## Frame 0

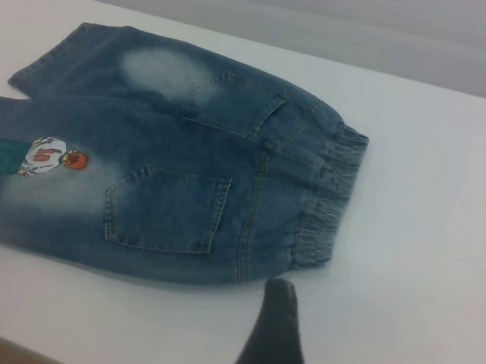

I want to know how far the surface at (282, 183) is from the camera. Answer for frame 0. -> 54.5 cm
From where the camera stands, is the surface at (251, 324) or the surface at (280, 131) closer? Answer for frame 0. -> The surface at (251, 324)
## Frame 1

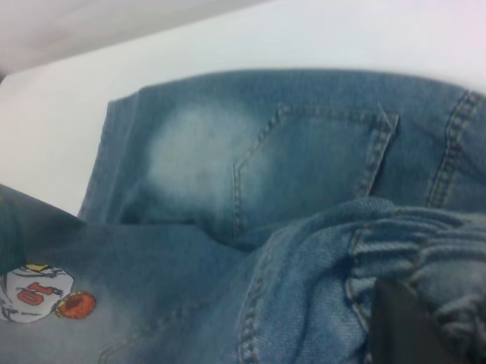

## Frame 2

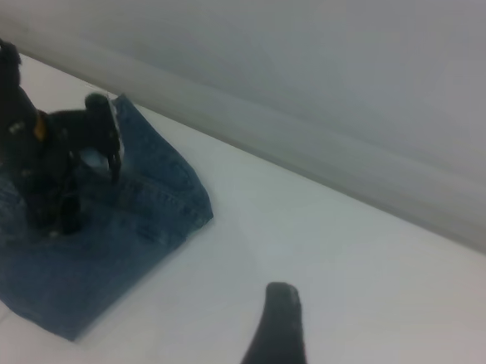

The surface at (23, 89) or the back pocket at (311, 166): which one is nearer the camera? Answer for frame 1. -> The back pocket at (311, 166)
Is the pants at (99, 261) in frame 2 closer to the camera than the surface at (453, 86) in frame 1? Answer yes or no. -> No
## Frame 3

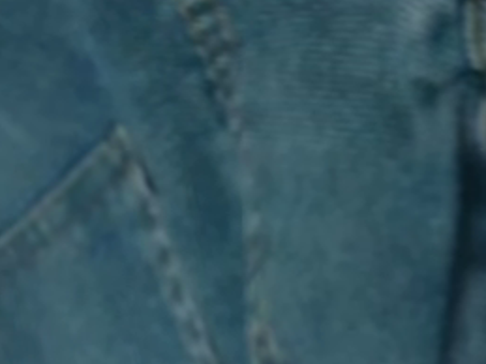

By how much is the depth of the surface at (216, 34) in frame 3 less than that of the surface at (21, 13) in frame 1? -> 50.9 cm
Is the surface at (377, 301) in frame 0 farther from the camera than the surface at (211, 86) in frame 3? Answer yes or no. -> Yes
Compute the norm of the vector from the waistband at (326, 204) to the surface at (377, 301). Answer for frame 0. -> 12.2 cm
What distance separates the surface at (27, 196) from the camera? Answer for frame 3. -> 25.2 cm
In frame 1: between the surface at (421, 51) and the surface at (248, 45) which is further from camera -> The surface at (248, 45)
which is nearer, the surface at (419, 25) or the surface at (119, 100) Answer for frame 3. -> The surface at (419, 25)
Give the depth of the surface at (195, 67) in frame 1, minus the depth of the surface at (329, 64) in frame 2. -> -10.3 cm
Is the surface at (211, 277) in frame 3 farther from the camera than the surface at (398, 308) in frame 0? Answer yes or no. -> No
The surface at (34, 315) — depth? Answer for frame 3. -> 25.9 cm
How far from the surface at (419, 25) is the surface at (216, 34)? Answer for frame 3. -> 4.6 cm
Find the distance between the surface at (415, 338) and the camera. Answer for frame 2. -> 60.7 cm
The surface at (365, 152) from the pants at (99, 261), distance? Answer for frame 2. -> 39.2 cm
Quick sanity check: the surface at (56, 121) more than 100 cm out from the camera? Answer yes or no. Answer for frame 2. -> No
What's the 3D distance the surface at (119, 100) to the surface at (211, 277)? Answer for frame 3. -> 3.8 cm
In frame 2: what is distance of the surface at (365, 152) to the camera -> 72.5 cm
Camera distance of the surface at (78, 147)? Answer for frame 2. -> 54.7 cm
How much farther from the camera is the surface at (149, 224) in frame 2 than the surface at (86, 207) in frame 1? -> 10.6 cm
